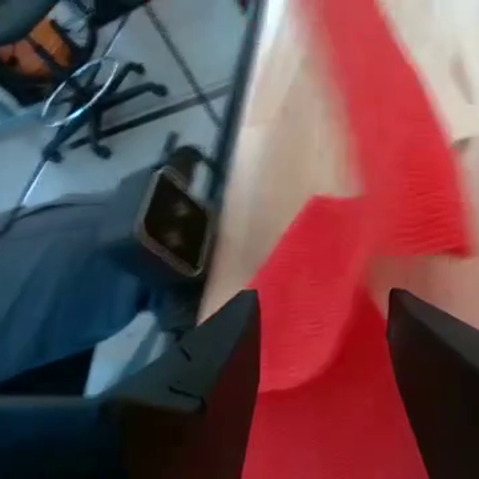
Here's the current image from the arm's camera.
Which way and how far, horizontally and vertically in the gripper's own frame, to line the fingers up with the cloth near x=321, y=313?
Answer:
Right 0.003 metres, down 0.032 metres.
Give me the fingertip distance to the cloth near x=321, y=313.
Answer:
0.063 metres.
